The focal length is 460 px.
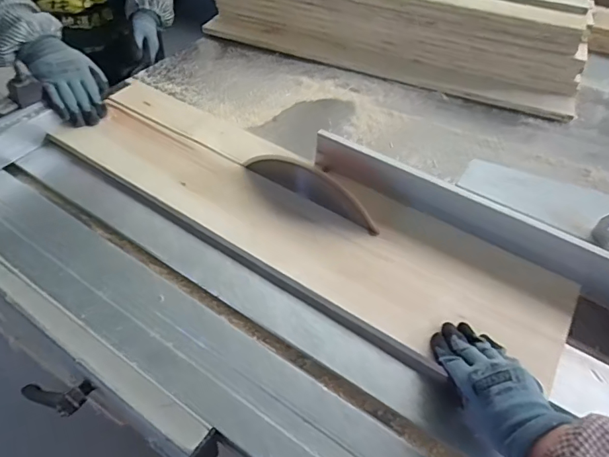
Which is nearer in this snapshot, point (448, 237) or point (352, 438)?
point (352, 438)

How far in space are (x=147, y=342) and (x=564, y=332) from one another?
1.625 feet

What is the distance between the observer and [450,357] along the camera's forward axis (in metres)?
0.521

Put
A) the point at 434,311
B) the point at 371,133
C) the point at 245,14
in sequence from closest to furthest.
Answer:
the point at 434,311
the point at 371,133
the point at 245,14

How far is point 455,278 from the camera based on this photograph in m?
0.610

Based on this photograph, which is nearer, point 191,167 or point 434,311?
point 434,311

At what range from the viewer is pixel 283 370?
0.541 m

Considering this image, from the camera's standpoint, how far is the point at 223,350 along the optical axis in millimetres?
549

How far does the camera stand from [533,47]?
2.797 feet

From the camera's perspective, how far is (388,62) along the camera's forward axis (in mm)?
995

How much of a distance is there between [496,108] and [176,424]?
768mm

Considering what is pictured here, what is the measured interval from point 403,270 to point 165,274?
31.2cm

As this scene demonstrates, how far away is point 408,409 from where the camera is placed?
52.6 cm

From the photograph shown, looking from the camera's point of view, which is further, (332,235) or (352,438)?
(332,235)

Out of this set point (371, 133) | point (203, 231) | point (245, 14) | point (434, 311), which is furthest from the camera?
point (245, 14)

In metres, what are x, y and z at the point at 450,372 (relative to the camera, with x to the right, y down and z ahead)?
(0.155, 0.151, 0.514)

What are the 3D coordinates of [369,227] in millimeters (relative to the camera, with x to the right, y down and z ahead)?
(91, -3, 656)

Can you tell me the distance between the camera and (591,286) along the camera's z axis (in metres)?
0.632

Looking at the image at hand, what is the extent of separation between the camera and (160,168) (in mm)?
709

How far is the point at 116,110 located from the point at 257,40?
393 millimetres

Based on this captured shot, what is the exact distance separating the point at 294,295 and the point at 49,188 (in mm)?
418

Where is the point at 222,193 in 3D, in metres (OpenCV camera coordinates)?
(-0.121, -0.052, 0.676)
